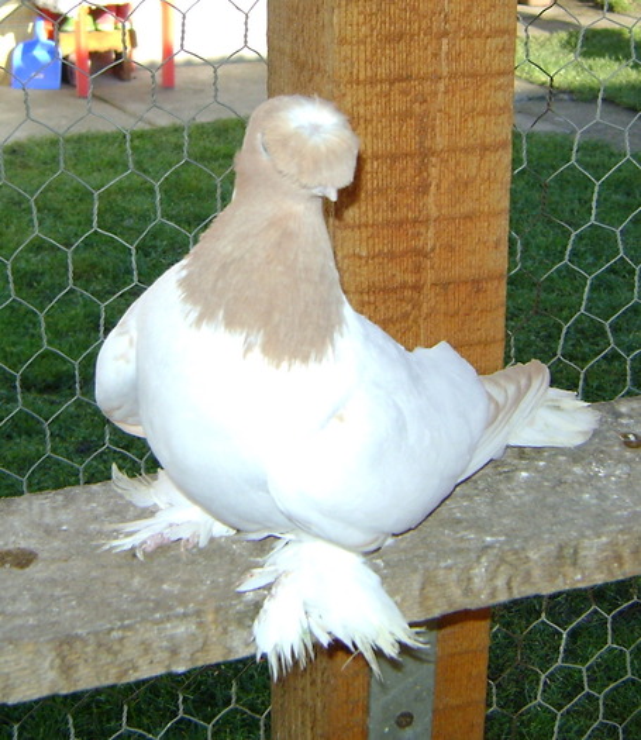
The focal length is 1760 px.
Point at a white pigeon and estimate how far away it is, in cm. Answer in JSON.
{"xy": [303, 401], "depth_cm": 94.3}
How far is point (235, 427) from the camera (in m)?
0.94
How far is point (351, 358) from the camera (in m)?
0.97
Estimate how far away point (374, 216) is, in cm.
103.9
